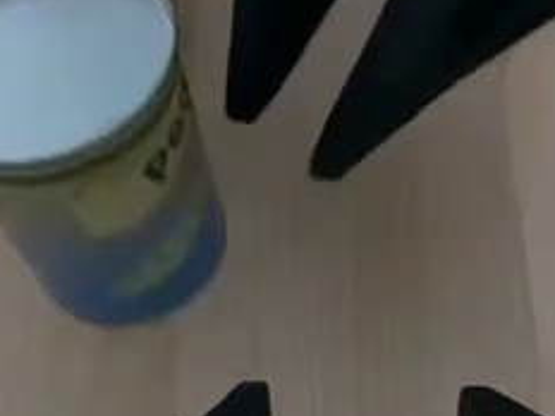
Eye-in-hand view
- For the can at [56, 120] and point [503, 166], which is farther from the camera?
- Point [503, 166].
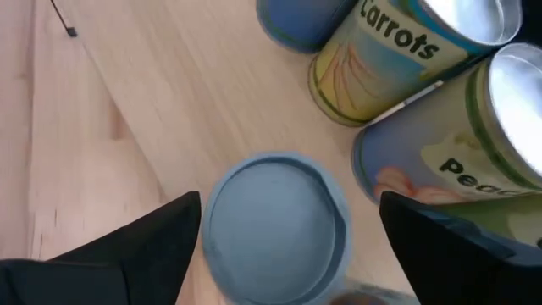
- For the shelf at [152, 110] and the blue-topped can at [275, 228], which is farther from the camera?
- The shelf.
